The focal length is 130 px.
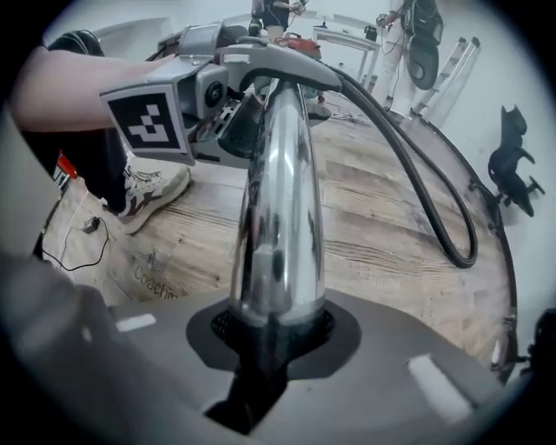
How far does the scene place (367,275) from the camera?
0.24 m

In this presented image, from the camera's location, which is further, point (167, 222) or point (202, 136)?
point (167, 222)

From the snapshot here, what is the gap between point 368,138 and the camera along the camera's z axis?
534mm

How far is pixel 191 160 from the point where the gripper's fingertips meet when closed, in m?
0.12

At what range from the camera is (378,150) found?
485 mm

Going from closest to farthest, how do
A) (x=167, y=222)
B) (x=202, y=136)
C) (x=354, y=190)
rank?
(x=202, y=136) → (x=167, y=222) → (x=354, y=190)

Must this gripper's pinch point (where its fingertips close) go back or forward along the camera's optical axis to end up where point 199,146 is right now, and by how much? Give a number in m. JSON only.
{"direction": "back", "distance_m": 0.019}

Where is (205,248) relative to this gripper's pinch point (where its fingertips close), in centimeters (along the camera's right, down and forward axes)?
(-15.7, 1.5, 16.2)

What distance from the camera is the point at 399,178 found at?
40.2 cm

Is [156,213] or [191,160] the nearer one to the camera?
[191,160]

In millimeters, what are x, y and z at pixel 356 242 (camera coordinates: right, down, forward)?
(183, 59, 281)

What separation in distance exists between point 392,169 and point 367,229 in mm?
359

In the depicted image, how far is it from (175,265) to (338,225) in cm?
39.3

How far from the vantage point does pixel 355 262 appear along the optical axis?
0.26 metres

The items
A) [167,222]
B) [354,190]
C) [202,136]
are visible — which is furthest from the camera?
[354,190]

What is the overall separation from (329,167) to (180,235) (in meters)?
0.48

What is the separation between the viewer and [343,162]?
0.42 metres

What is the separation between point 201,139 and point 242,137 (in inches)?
1.27

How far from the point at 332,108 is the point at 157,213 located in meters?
1.13

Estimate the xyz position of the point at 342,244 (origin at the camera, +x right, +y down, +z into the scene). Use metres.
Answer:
(0.145, 0.061, 0.279)

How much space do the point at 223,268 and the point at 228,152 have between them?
0.764 ft

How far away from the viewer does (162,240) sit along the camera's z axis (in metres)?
0.27

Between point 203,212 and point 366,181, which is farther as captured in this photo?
point 366,181

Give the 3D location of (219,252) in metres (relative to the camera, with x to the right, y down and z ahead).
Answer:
(-0.128, 0.075, 0.265)

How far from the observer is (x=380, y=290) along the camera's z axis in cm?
22.6

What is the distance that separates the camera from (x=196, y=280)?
0.770ft

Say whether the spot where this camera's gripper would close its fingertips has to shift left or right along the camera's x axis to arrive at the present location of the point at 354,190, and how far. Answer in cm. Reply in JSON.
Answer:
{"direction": "right", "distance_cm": 23.4}
